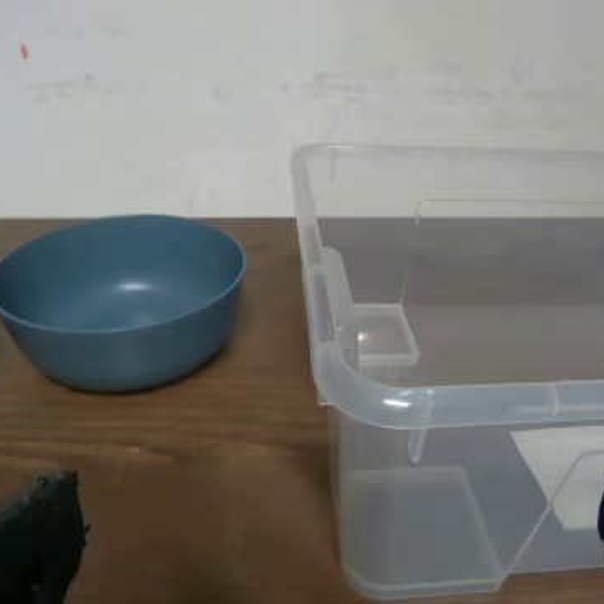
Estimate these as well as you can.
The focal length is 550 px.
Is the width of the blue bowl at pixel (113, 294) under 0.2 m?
Yep.
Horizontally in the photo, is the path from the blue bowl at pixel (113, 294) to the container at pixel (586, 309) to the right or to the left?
Right.
